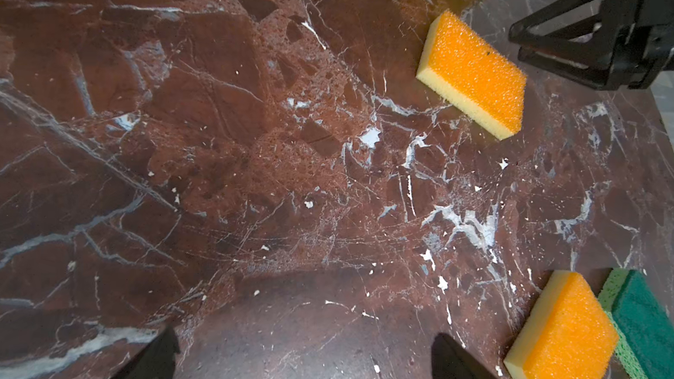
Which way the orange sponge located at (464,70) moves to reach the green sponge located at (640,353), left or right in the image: right.
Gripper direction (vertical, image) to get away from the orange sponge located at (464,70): down.
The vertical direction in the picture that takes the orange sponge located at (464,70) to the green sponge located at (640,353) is down.
